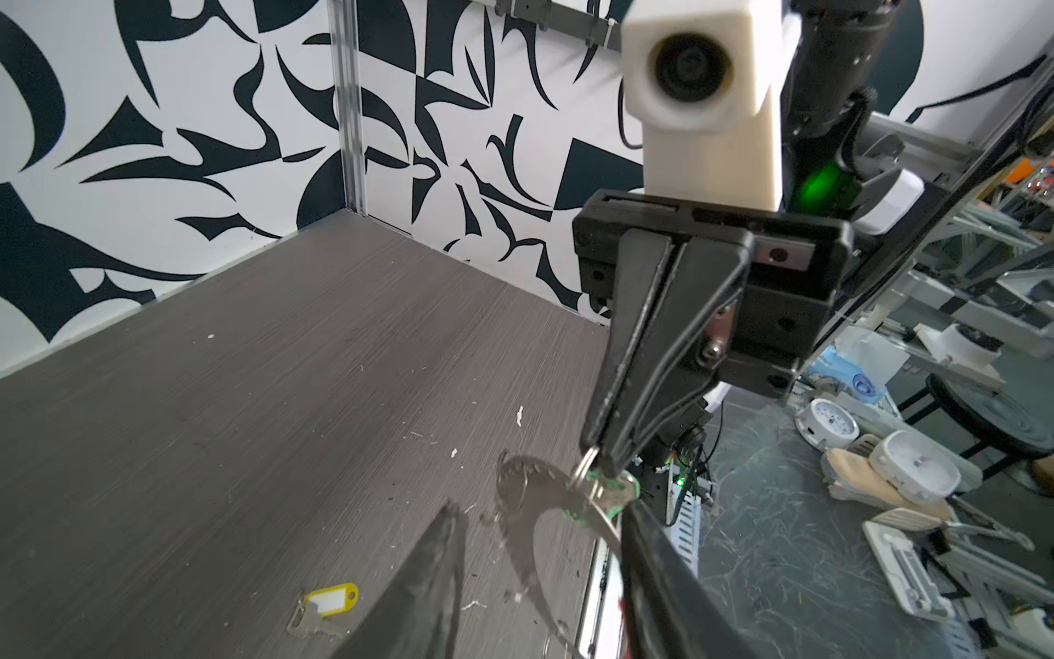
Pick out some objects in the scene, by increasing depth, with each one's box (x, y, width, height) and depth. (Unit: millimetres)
- yellow key tag: [304, 583, 55, 34], 359 mm
- white round dial: [795, 399, 65, 51], 647 mm

